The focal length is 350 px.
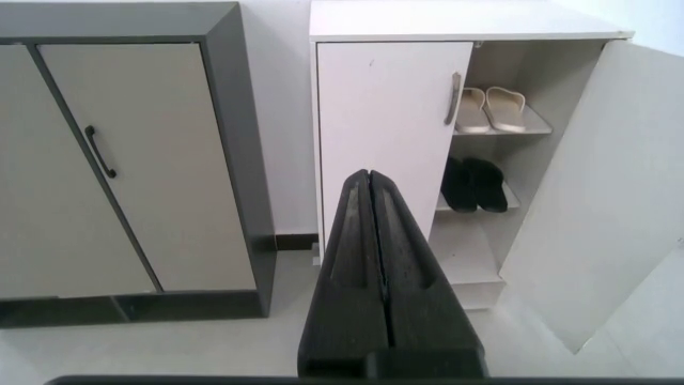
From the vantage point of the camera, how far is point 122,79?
2.080ft

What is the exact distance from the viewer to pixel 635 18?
36.90 inches

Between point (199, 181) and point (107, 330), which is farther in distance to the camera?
point (107, 330)

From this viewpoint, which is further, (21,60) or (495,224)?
(495,224)

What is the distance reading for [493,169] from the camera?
1.05m

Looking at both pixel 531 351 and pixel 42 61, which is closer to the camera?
pixel 42 61

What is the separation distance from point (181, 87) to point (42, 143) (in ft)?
1.08

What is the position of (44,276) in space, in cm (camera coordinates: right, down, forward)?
(-80.7, 21.8, 96.3)

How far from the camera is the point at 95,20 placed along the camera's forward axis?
0.69m

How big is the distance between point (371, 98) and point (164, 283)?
78.5cm

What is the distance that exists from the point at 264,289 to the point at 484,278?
0.69 metres

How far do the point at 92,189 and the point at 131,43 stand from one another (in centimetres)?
36.6

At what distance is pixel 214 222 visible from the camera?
0.86m

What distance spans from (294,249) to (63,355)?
769mm

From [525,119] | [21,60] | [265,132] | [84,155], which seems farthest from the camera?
[265,132]

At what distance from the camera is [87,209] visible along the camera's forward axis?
818 millimetres

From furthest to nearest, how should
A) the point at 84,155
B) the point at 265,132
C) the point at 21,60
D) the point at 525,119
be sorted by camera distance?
the point at 265,132 → the point at 525,119 → the point at 84,155 → the point at 21,60

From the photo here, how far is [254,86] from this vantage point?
3.185ft

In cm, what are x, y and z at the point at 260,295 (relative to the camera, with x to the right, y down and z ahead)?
(-23.9, 29.9, 106.7)

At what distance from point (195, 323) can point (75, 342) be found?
355mm

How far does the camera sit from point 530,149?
36.21 inches

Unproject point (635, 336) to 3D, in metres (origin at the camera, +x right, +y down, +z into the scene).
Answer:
(0.961, 0.453, 1.133)

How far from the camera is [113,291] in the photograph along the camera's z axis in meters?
1.02
